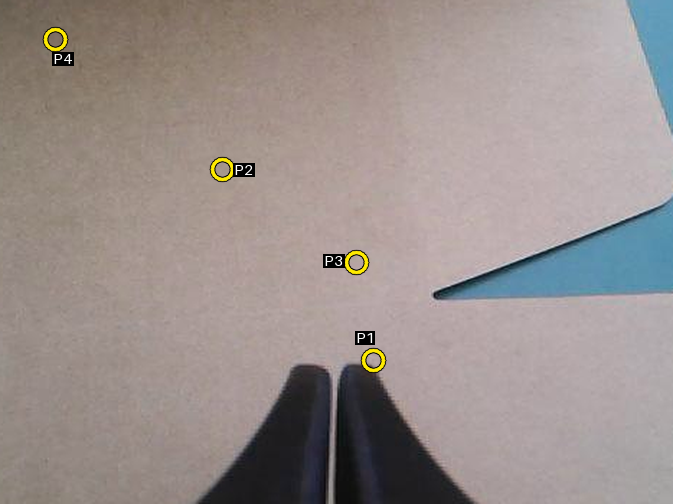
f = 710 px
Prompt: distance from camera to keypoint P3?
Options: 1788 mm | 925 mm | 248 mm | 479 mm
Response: 248 mm

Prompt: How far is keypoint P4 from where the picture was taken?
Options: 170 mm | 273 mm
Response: 273 mm

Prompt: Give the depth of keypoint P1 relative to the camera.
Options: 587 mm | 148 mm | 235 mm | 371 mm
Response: 235 mm

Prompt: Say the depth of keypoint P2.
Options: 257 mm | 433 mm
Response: 257 mm

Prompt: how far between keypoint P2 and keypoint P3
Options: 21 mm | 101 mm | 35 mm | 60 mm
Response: 60 mm

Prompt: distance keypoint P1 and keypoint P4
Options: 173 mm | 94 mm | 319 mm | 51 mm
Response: 173 mm

